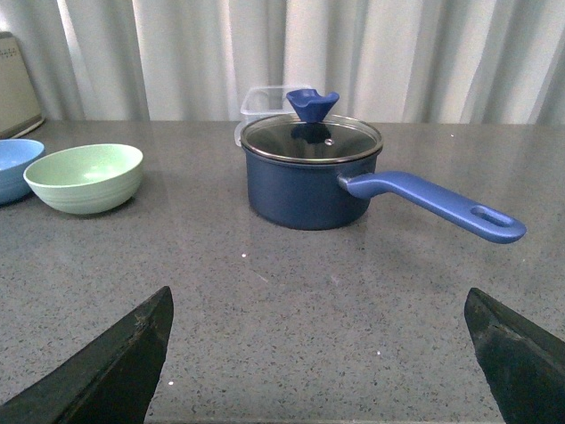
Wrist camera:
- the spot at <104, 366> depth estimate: 2.7 inches.
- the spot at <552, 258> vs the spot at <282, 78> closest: The spot at <552, 258>.
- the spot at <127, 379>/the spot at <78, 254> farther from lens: The spot at <78, 254>.
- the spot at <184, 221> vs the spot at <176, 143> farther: The spot at <176, 143>.
